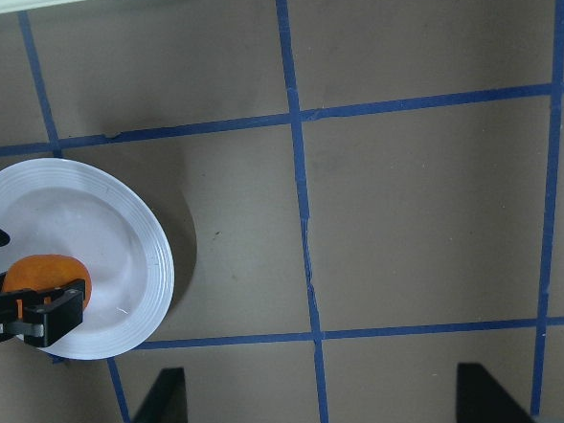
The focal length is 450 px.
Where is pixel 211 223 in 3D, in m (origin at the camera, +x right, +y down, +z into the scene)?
(-0.074, 0.012, 0.464)

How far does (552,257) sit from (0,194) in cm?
55.3

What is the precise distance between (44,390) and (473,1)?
63.2 centimetres

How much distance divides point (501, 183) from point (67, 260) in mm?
429

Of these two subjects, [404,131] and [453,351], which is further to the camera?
[453,351]

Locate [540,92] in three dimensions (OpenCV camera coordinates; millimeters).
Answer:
(233, -108, 400)

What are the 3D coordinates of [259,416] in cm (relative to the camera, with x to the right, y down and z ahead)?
(-2.8, 24.6, 53.2)

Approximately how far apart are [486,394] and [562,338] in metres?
0.429

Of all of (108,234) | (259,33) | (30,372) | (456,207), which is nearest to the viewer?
(259,33)

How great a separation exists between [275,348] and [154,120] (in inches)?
10.97

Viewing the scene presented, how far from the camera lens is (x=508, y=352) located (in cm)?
47.9

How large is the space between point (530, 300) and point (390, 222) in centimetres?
17.0

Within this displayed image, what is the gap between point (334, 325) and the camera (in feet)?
1.598

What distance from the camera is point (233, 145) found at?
1.438 ft

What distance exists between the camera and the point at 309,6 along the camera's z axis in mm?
396

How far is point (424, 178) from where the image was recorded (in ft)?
1.416

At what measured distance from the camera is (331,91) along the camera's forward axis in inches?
16.34

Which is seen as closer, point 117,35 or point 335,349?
point 117,35

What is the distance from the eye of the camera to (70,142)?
17.77 inches

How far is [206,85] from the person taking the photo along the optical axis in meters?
0.423

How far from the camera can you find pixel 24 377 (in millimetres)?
545

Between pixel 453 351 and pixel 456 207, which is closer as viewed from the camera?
pixel 456 207

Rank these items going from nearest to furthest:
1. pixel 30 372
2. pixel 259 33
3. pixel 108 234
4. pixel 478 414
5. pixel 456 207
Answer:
pixel 478 414 < pixel 259 33 < pixel 456 207 < pixel 108 234 < pixel 30 372
